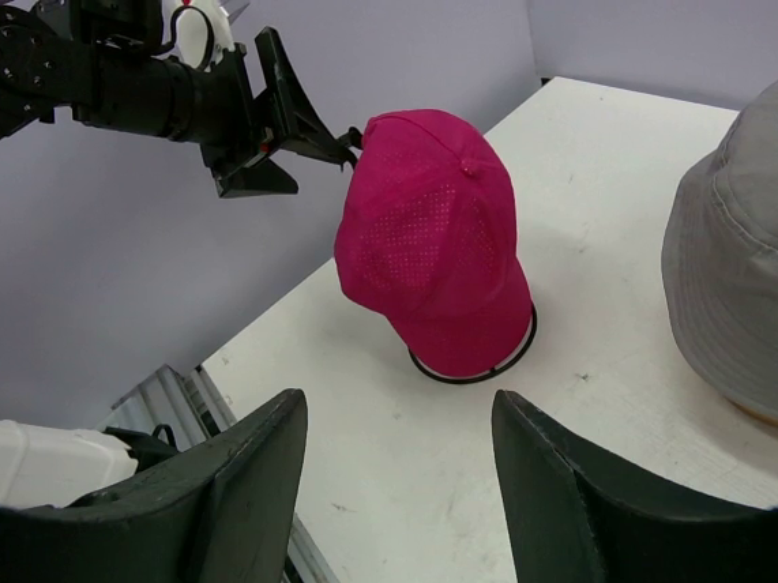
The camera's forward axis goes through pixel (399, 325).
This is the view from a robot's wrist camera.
Input: quick one: x, y, z of the grey hat from the camera in inches? axes x right, y down, z forward.
Output: (7.8, -1.9, 11.7)
